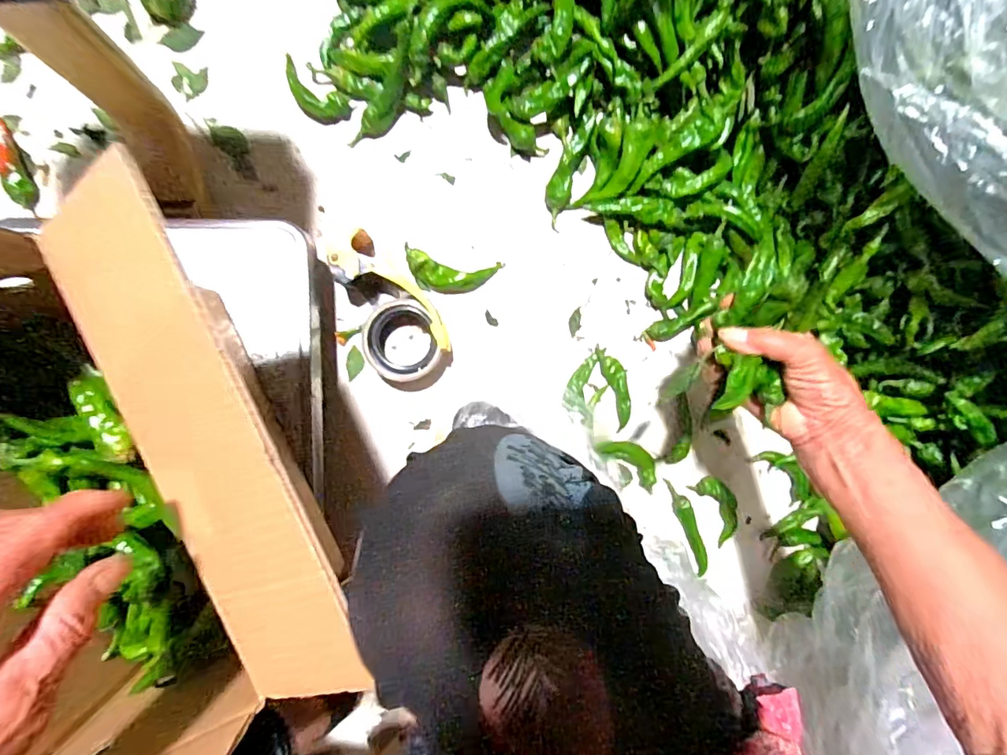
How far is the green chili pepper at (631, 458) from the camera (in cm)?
58.3
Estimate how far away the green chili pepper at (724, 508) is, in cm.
60.0
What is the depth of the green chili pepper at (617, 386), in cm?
58.7
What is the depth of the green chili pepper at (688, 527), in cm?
59.4
